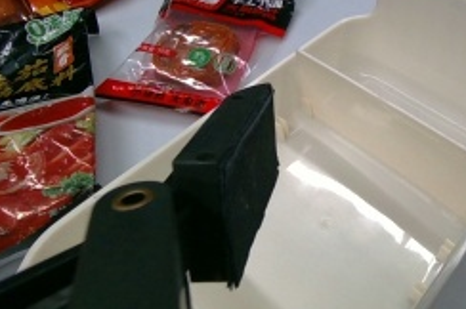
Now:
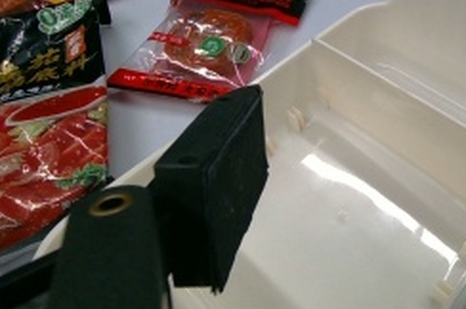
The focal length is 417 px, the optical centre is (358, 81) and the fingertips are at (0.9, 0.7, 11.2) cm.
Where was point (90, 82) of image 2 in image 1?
[79, 93]
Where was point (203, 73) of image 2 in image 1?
[190, 83]
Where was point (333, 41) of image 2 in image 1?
[316, 52]
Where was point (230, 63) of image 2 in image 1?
[216, 74]
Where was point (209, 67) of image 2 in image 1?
[196, 77]
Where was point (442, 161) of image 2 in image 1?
[420, 167]
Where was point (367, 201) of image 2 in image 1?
[349, 206]
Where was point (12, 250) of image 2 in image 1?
out of view
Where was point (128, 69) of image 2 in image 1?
[116, 79]
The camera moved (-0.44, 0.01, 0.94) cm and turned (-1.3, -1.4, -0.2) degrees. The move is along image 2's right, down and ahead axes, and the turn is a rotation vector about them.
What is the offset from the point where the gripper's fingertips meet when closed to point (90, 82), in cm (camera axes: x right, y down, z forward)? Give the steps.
Match in image 1: (79, 93)
Lens distortion: small
With the camera's turn undone = (79, 93) rotated by (1.3, 1.4, 0.2) degrees = (94, 82)
Parallax in x = 94 − 90 = 4 px, too small to triangulate
Depth by eye ≈ 26.2 cm
Right of the camera ≈ -17.0 cm
Down from the camera ≈ 0.1 cm
Offset = (right, down, depth) − fingertips = (-17.0, 0.1, 26.2) − (0.9, 0.7, 11.2) = (-17.9, -0.6, 15.0) cm
If I closed now, would that point be between the fingertips? no
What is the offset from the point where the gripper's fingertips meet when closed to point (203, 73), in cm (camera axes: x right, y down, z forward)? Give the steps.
Match in image 1: (190, 83)
Lens distortion: small
With the camera's turn undone = (190, 83) rotated by (1.3, 1.4, 0.2) degrees = (202, 73)
Parallax in x = 202 − 203 = -1 px, too small to triangulate
Depth by eye ≈ 28.1 cm
Right of the camera = (x − centre x) × depth / focal length = (203 − 358) × 28.1 / 417 = -10.4 cm
Down from the camera = (y − centre y) × depth / focal length = (73 − 81) × 28.1 / 417 = -0.5 cm
Offset = (right, down, depth) − fingertips = (-10.4, -0.5, 28.1) − (0.9, 0.7, 11.2) = (-11.3, -1.2, 16.9) cm
If I closed now, would that point be between the fingertips? no
